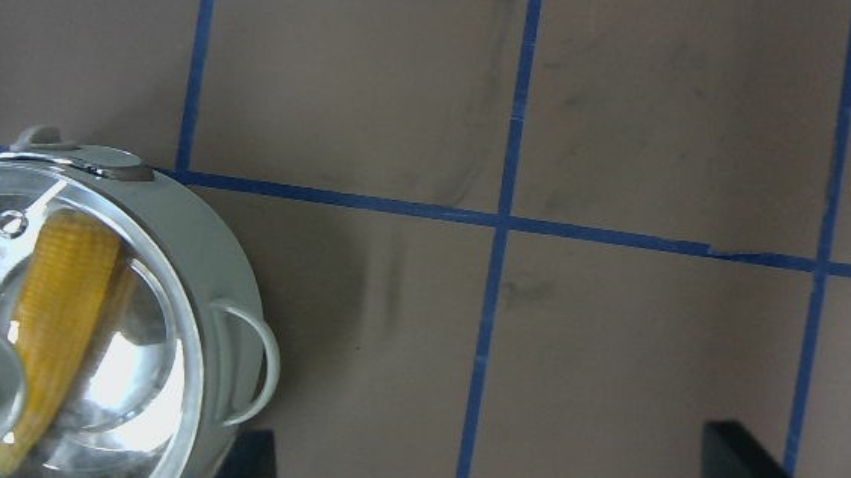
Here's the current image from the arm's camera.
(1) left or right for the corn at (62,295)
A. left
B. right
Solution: A
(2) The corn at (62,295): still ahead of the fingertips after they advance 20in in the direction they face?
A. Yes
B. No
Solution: B
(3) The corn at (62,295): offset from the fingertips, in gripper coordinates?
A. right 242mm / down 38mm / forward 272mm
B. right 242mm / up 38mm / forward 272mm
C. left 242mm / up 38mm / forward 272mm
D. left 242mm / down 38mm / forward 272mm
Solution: D
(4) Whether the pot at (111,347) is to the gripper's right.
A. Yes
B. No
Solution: B
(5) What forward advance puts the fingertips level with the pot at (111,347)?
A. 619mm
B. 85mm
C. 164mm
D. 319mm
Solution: D
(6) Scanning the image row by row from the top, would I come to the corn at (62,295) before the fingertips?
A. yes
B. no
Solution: A
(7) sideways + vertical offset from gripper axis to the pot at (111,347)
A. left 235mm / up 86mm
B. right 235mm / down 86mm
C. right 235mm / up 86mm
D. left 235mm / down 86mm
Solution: D
